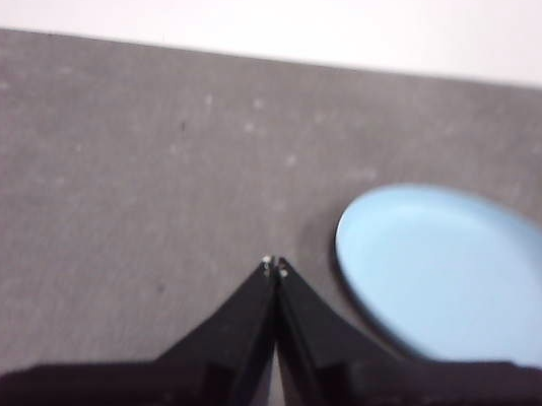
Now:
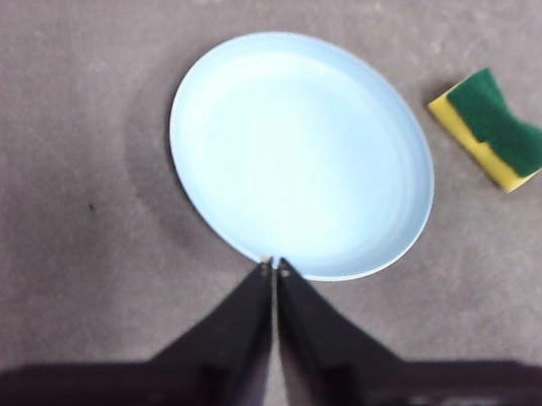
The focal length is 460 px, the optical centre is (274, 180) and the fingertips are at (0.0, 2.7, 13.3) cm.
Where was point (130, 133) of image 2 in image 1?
[301, 252]
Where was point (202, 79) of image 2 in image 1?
[361, 215]
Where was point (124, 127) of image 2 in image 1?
[296, 246]
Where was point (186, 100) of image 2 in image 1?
[348, 227]
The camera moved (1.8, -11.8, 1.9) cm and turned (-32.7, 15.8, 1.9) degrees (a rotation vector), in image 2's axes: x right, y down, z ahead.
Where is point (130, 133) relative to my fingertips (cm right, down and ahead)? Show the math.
Match in image 1: (301, 252)
Lens distortion: small
Without the rotation = (301, 252) rotated by (32.7, -15.8, -1.9) degrees = (163, -25)
Disparity in y = -25 - 133 = -158 px
Pixels from centre = -25 - 180 = -205 px
Depth = (focal length * move down - pixels from centre * move ahead) / disparity = (460 * (-11.8) - (-205) * 1.9) / (-158) = (-5428 - (-389.5)) / (-158) = -5038.5 / (-158) = 31.9 cm
Right of the camera = (x - centre x) * depth / focal length = (130 - 274) * 31.9 / 460 = -10.0 cm
Down from the camera = (y - centre y) * depth / focal length = (133 - 180) * 31.9 / 460 = -3.3 cm
From the fingertips = (right, down, depth) - fingertips = (-10.0, -3.3, 31.9) - (0.0, 2.7, 13.3) = (-10.0, -6.0, 18.6) cm
If I closed now, would that point be between the fingertips? no
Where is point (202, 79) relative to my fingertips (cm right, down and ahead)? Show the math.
Match in image 1: (361, 215)
Lens distortion: small
Without the rotation = (361, 215) rotated by (32.7, -15.8, -1.9) degrees = (229, -70)
Disparity in y = -70 - 79 = -149 px
Pixels from centre = -70 - 180 = -250 px
Depth = (focal length * move down - pixels from centre * move ahead) / disparity = (460 * (-11.8) - (-250) * 1.9) / (-149) = (-5428 - (-475)) / (-149) = -4953 / (-149) = 33.2 cm
Right of the camera = (x - centre x) * depth / focal length = (202 - 274) * 33.2 / 460 = -5.2 cm
Down from the camera = (y - centre y) * depth / focal length = (79 - 180) * 33.2 / 460 = -7.3 cm
From the fingertips = (right, down, depth) - fingertips = (-5.2, -7.3, 33.2) - (0.0, 2.7, 13.3) = (-5.2, -10.0, 19.9) cm
If I closed now, would that point be between the fingertips? no
